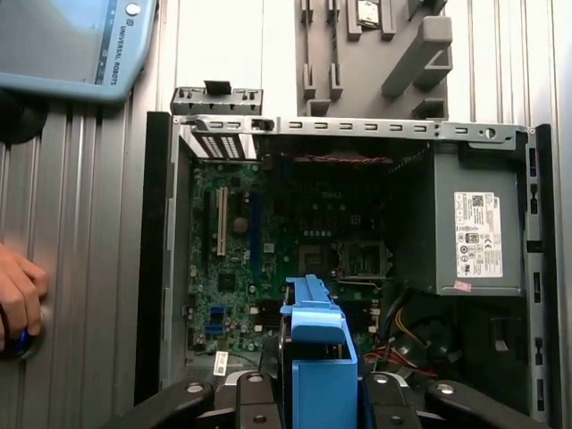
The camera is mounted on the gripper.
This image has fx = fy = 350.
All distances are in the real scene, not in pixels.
### The spot at (x=390, y=52) to the spot at (x=206, y=297), how far? A rough figure will do.
approx. 41 centimetres

### What's the range from the camera to the spot at (x=390, y=52)? A rough figure will do.
approx. 49 centimetres

### In this image, is the spot at (x=79, y=239) over 30 centimetres away from the camera? (Y/N)
Y

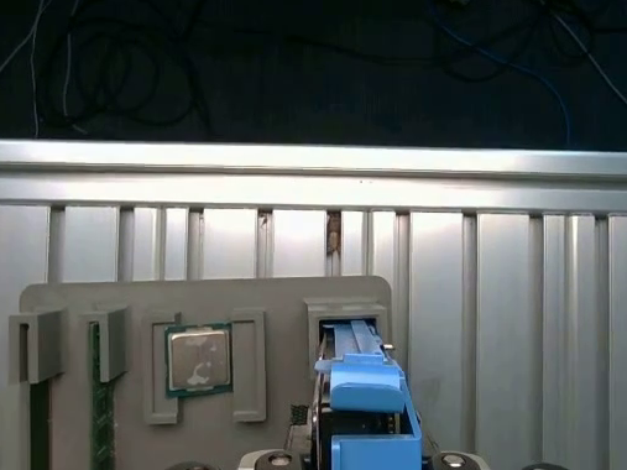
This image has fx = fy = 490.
### The spot at (x=66, y=78) to the spot at (x=68, y=365), how far? A rough figure will do.
approx. 107 centimetres

### What's the range from the camera to the spot at (x=435, y=92)? A rough figure will do.
approx. 115 centimetres

### In this image, is the spot at (x=46, y=45) over 50 centimetres away from the camera? (Y/N)
Y

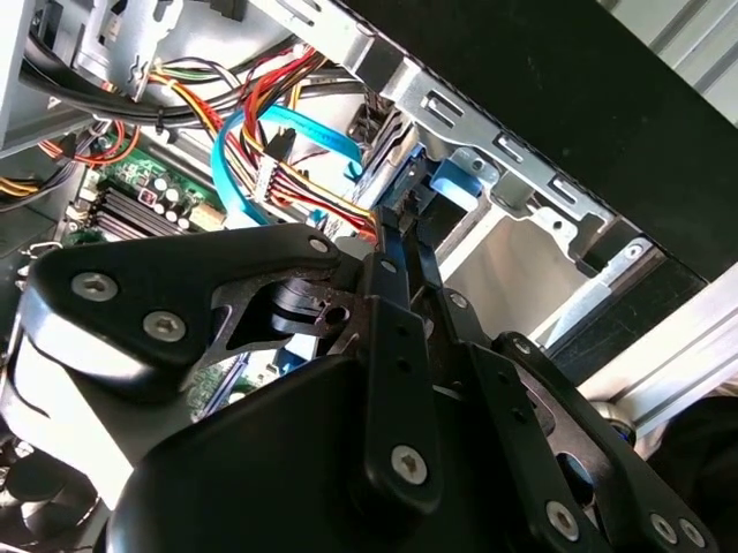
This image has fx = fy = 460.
### The spot at (x=411, y=426) to the spot at (x=291, y=446), how far? A rough figure will do.
approx. 2 centimetres

### What's the range from the camera to the spot at (x=98, y=278)? A rough figure will do.
approx. 7 centimetres

### In this image, is the spot at (x=39, y=524) over 70 centimetres away from the camera? (Y/N)
N

